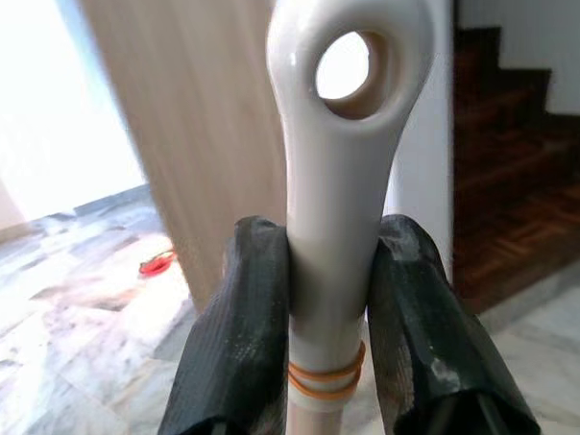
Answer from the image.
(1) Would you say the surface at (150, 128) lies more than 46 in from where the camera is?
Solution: nope
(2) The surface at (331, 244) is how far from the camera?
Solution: ~77 mm
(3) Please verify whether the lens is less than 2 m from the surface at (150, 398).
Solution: yep
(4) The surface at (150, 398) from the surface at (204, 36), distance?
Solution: ~906 mm
